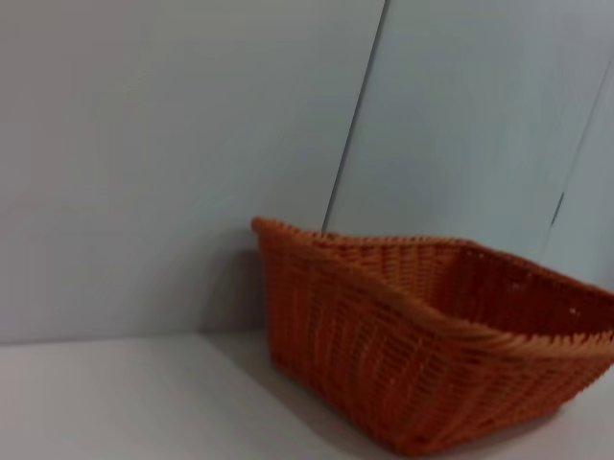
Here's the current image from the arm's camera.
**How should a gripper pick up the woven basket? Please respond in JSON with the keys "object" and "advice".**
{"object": "woven basket", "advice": "Grasp the rim firmly but gently, and lift slowly to avoid deforming the weave."}

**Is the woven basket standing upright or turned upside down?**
The woven basket is standing upright.

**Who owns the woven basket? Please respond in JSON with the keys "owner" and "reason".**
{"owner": null, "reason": "The owner cannot be determined from the photo."}

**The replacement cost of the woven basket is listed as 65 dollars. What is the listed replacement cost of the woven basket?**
65 dollars

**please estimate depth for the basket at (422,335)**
I'd say 340 millimetres.

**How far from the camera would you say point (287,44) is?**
The depth is 445 millimetres.

